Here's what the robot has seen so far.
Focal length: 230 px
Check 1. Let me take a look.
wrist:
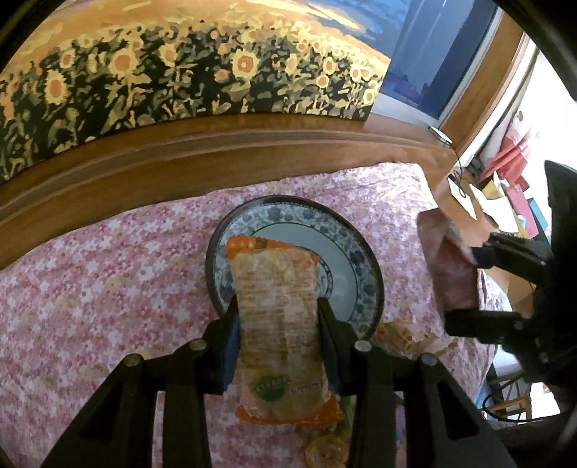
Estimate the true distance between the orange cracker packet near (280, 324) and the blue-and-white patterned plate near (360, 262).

Roughly 16 centimetres.

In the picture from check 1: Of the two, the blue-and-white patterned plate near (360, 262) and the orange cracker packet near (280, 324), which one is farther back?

The blue-and-white patterned plate.

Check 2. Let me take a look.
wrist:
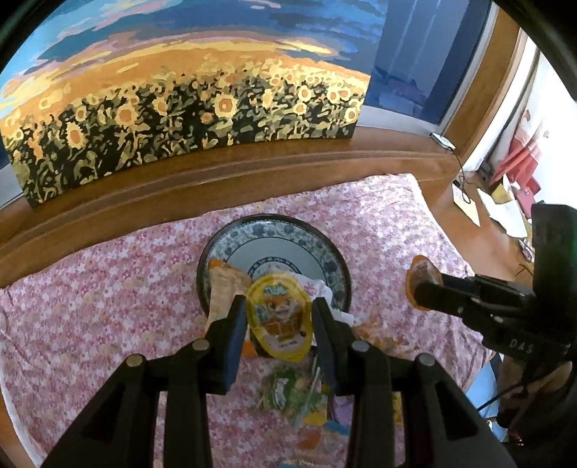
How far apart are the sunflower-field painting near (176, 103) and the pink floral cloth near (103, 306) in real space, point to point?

Roughly 23 centimetres.

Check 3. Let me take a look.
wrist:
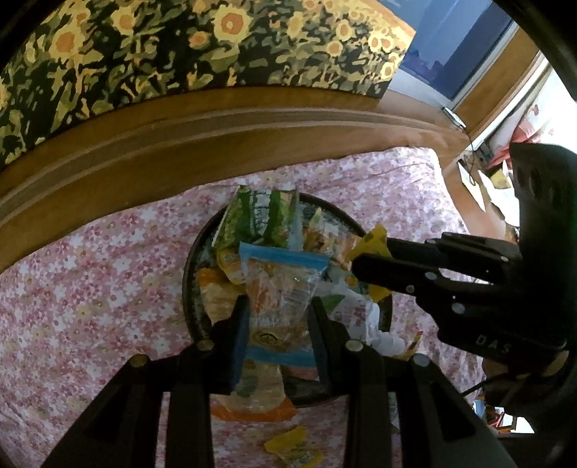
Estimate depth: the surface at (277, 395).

Roughly 10 centimetres.

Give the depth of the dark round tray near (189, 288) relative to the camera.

Roughly 14 centimetres.

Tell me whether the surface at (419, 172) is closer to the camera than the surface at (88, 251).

No.

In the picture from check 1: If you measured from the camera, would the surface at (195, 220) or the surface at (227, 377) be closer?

The surface at (227, 377).

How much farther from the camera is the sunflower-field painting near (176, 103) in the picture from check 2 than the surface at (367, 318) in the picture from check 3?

4 centimetres.

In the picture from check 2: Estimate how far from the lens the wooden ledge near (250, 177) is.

Roughly 26 centimetres.

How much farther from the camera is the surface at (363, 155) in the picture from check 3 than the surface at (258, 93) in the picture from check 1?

6 centimetres.

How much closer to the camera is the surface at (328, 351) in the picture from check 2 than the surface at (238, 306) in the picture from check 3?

2 centimetres.

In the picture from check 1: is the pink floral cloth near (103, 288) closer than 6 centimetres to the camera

No.

